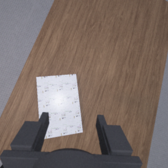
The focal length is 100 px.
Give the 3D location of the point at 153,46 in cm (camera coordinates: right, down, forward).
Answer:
(37.1, -20.5, 58.6)

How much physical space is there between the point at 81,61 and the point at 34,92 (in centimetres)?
25.0

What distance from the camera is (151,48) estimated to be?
1.905ft

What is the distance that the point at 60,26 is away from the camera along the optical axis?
1.533 feet

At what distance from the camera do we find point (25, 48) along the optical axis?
1218mm

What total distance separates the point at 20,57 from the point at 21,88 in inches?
40.69

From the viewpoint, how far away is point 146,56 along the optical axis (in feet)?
1.855

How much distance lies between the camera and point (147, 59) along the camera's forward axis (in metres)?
0.565

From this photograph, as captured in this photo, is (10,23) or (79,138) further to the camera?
(10,23)

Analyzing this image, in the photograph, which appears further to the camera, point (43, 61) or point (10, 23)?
point (10, 23)

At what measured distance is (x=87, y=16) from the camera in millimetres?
511

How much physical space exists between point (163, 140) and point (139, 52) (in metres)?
1.594

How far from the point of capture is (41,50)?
0.429 m

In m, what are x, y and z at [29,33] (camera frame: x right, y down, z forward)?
(-0.723, -0.676, 1.256)

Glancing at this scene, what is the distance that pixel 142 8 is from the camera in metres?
0.605

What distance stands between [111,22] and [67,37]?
254 mm
